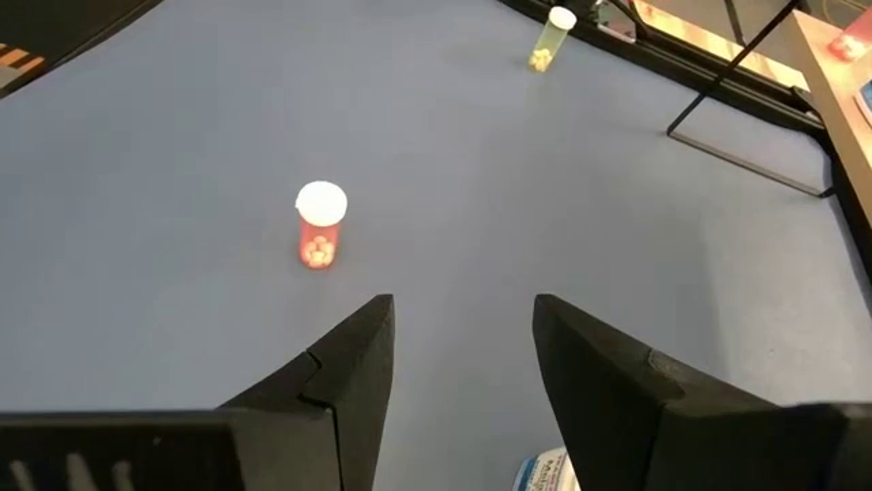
- Setting something down next to the white cap at (322, 199) but not between the small pink bottle at (849, 47) and the white cap at (322, 199), which side of the white cap at (322, 199) should it go, left or right?
- left
- Pulling the small pink bottle at (849, 47) toward the side edge of the photo it's closest to: left or right?
- right
